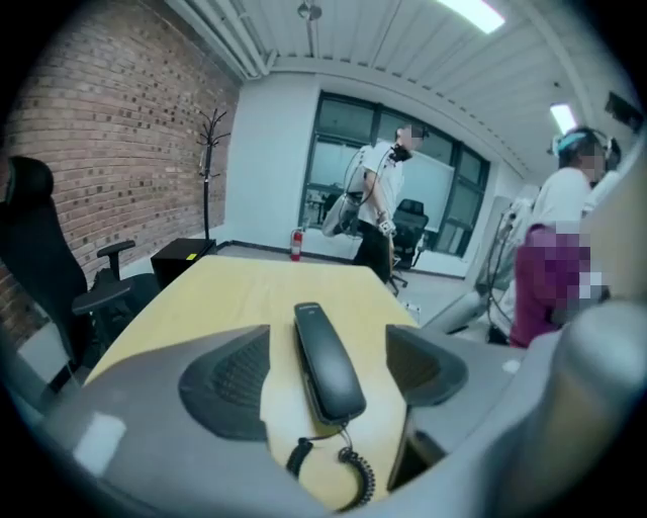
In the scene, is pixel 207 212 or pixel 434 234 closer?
pixel 207 212

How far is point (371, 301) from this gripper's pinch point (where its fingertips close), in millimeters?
295

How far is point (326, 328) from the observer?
0.205m

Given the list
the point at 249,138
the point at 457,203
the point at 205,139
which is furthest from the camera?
the point at 457,203

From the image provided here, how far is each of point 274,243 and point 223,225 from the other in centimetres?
84.0

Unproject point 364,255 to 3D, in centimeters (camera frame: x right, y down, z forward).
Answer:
(33.9, 1.8, 129.9)

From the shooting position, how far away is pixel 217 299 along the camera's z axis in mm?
283

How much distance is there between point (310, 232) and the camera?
227.5 cm

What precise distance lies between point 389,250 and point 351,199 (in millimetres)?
516

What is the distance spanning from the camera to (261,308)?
11.58 inches

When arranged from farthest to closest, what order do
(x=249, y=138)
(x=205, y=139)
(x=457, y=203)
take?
(x=457, y=203)
(x=249, y=138)
(x=205, y=139)

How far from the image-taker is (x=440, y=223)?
2.392 metres

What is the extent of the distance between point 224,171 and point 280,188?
0.854m

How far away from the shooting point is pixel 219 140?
144.0cm

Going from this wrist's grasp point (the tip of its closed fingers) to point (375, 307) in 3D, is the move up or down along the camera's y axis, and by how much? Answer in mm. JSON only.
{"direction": "down", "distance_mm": 80}

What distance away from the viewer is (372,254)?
1.234 metres

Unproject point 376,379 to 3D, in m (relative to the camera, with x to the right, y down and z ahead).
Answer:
(0.077, 0.192, 0.184)

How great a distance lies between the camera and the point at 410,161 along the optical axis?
6.680ft

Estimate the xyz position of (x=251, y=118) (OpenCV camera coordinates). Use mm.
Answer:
(-1026, -1860, 1563)

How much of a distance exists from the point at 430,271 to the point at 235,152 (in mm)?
3733

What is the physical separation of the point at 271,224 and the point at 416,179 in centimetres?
241.0

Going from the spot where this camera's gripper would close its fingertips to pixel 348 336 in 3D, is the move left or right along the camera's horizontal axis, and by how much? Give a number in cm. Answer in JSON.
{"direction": "right", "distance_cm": 3.5}

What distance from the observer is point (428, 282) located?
7.133 ft

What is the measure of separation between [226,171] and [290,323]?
2424 mm

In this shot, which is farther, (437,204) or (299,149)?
(437,204)

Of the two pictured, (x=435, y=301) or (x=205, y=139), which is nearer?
(x=205, y=139)

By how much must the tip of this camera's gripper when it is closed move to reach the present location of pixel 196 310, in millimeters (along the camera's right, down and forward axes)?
(-265, 60, 130)
